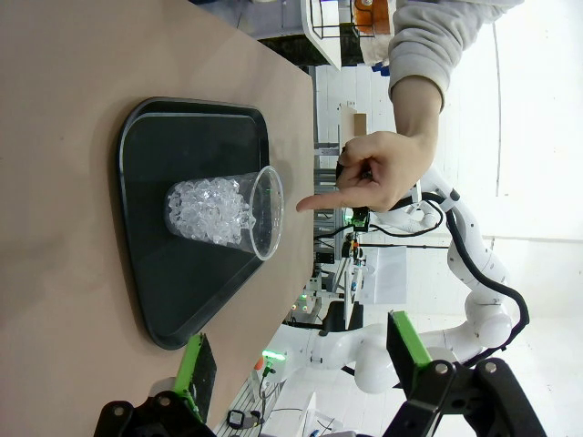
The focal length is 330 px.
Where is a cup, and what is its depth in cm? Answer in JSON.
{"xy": [233, 211], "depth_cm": 28.9}
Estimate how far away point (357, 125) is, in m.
2.418
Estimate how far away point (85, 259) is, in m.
0.226
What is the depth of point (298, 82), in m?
0.706
